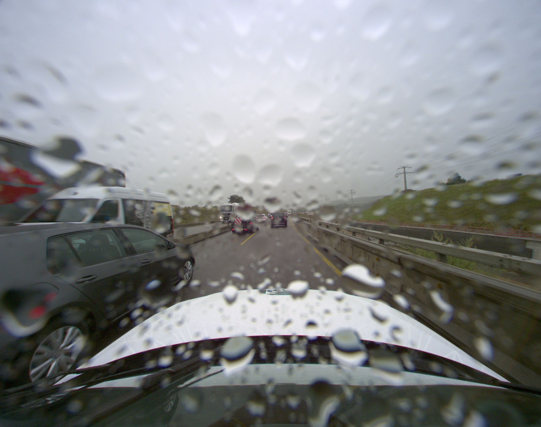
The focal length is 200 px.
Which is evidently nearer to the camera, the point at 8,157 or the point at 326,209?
the point at 8,157

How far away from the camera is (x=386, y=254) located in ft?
12.2

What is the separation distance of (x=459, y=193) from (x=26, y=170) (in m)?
89.6

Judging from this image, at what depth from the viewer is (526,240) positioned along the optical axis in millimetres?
31983

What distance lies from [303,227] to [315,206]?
2275 millimetres

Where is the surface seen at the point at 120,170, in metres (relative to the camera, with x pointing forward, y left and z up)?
(10.80, 8.23, 2.20)

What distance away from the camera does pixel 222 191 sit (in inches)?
561

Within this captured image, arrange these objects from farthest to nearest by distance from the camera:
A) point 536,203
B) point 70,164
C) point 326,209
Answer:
point 536,203 > point 326,209 > point 70,164

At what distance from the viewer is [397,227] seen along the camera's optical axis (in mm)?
73749

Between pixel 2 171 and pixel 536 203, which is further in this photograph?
pixel 536 203

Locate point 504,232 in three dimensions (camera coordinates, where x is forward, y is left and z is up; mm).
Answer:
(38345, -43560, -3791)

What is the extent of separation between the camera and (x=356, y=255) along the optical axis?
5265mm

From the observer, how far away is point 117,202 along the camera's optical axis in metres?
6.98

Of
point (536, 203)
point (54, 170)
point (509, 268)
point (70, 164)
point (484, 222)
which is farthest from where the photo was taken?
point (484, 222)

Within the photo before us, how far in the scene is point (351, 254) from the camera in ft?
18.1

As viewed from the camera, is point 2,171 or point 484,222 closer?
point 2,171

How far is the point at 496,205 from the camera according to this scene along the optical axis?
46055 mm

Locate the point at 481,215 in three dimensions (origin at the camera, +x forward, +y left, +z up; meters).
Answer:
(46.53, -47.54, -0.76)

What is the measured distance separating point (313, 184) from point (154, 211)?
38.9ft

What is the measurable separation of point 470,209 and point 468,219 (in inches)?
211

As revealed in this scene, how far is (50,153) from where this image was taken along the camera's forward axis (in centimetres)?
742

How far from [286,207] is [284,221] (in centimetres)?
372

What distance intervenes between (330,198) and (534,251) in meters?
38.5
